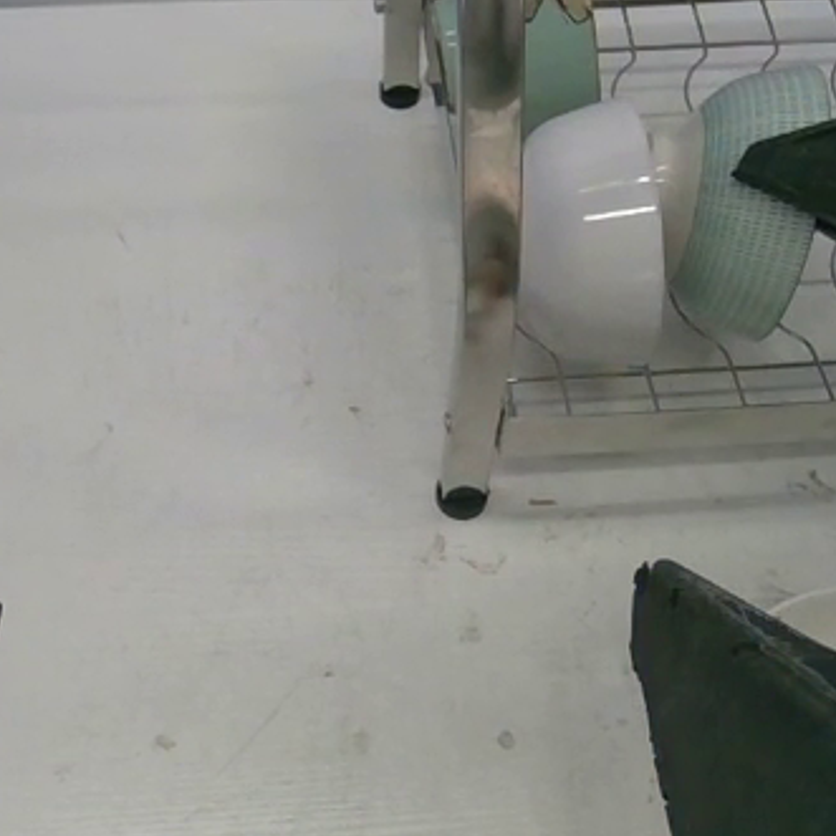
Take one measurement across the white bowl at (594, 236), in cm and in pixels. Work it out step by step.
Physical size ≈ 10.0 cm
Edges: (590, 361), (597, 104)
Apparent size = √((597 − 590)² + (361 − 104)²) = 257 px
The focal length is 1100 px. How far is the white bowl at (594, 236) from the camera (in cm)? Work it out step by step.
Distance = focal length × physical size ÷ apparent size = 1100 × 10.0 ÷ 257 = 42.8 cm
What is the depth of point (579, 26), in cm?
45.5
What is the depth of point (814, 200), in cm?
39.0
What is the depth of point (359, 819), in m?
0.420
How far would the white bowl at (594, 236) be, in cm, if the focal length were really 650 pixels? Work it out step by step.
Distance = focal length × physical size ÷ apparent size = 650 × 10.0 ÷ 257 = 25.3 cm
